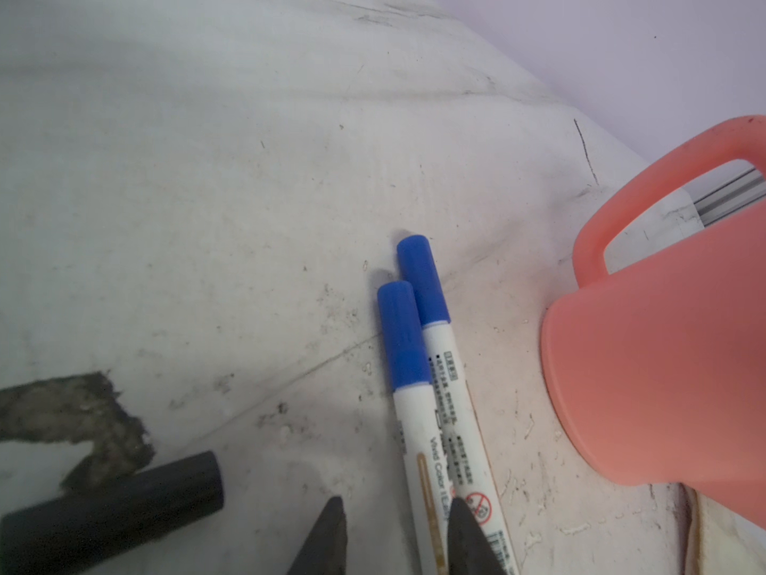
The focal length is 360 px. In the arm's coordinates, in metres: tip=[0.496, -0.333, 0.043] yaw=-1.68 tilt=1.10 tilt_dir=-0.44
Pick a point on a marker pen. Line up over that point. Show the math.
Marker pen: at (425, 460)
Where the gripper would land: (371, 525)
Error right in the picture ≈ 0.011 m
Error up in the picture ≈ 0.016 m
Picture right, in the arm's axes = (cos(yaw), sin(yaw)) = (cos(-1.68), sin(-1.68)) = (-0.109, -0.994)
Picture up, in the arm's axes = (-sin(yaw), cos(yaw)) = (0.994, -0.109)
Move = error right * picture right + error up * picture up = 0.011 * (-0.109, -0.994) + 0.016 * (0.994, -0.109) = (0.015, -0.013) m
Target = tip + move = (0.496, -0.333) + (0.015, -0.013) = (0.511, -0.346) m
Length of the move = sqrt(0.015^2 + (-0.013)^2) = 0.01985 m
Lined up before the move (within 0.02 m)? 0.01985 < 0.02, so yes
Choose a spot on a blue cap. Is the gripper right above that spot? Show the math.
Blue cap: at (418, 267)
Where the gripper would land: (371, 525)
Error right in the picture ≈ 0.008 m
Error up in the picture ≈ 0.079 m
Picture right, in the arm's axes = (cos(yaw), sin(yaw)) = (cos(-1.68), sin(-1.68)) = (-0.109, -0.994)
Picture up, in the arm's axes = (-sin(yaw), cos(yaw)) = (0.994, -0.109)
Move = error right * picture right + error up * picture up = 0.008 * (-0.109, -0.994) + 0.079 * (0.994, -0.109) = (0.078, -0.017) m
Target = tip + move = (0.496, -0.333) + (0.078, -0.017) = (0.574, -0.350) m
Length of the move = sqrt(0.078^2 + (-0.017)^2) = 0.080 m
Lined up (within 0.02 m)? 0.080 >= 0.02, so no
